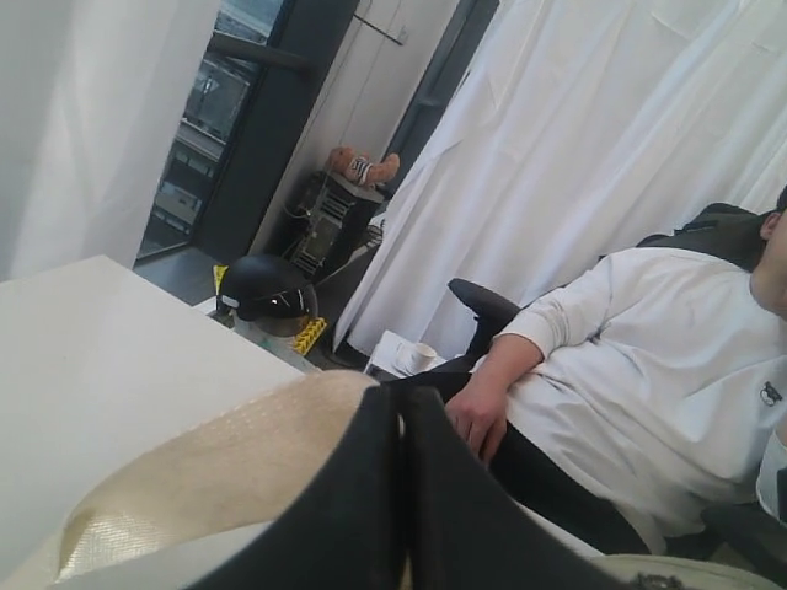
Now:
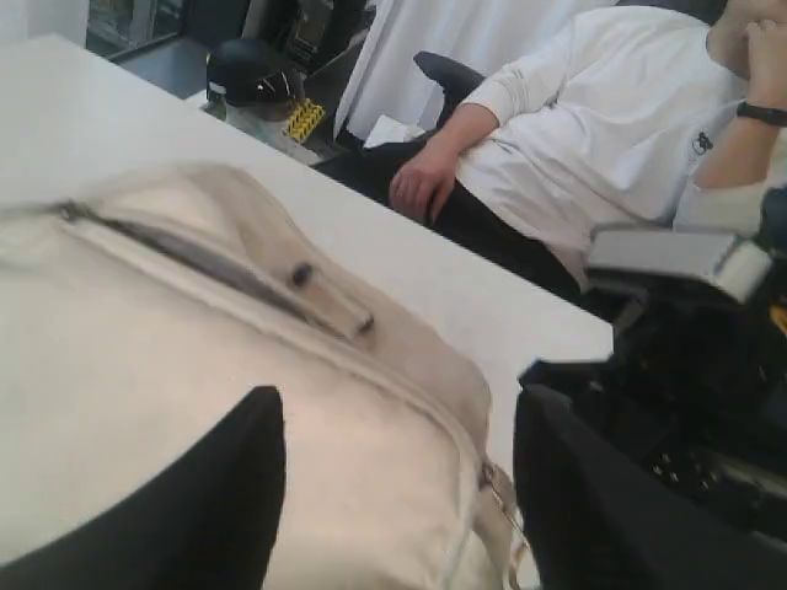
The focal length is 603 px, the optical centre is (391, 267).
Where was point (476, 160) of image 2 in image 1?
[526, 398]
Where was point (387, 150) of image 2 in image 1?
[425, 381]
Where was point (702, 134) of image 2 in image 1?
[768, 384]
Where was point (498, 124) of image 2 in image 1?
[543, 358]
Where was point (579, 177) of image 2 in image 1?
[643, 424]
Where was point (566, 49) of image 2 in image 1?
[605, 287]
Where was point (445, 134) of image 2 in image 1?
[492, 368]
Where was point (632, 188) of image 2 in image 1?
[704, 441]
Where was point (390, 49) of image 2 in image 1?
[396, 268]
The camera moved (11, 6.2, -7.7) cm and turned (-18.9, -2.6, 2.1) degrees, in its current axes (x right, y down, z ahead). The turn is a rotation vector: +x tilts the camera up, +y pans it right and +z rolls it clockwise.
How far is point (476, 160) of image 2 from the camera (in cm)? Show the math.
Same point in image 1: (526, 398)
Lens distortion: small
Corrected for the turn = (526, 398) rotated by (18.9, 2.6, -2.1) degrees = (554, 192)
Parallax in x = 554 - 476 = 78 px
Pixels from centre = 554 - 391 = 163 px
Depth = (focal length × move right - pixels from centre × move ahead) / parallax = (603 × 11 - 163 × (-7.7)) / 78 = (6633 - (-1255.1)) / 78 = 7888.1 / 78 = 101.1 cm
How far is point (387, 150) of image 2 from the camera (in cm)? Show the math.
Same point in image 1: (425, 381)
Lens distortion: small
Corrected for the turn = (425, 381) rotated by (18.9, 2.6, -2.1) degrees = (453, 178)
Parallax in x = 453 - 387 = 66 px
Pixels from centre = 453 - 391 = 62 px
Depth = (focal length × move right - pixels from centre × move ahead) / parallax = (603 × 11 - 62 × (-7.7)) / 66 = (6633 - (-477.4)) / 66 = 7110.4 / 66 = 107.7 cm
